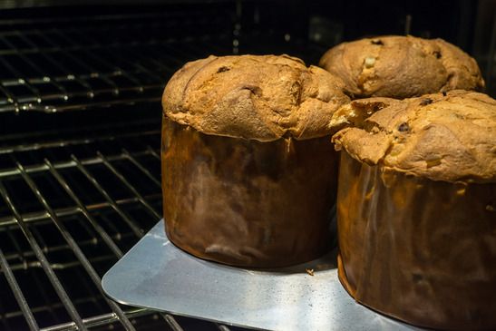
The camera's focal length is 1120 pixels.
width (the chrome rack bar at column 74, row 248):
0.6 cm
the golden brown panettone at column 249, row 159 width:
19.0 cm
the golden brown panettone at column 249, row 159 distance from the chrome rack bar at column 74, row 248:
20.9 cm
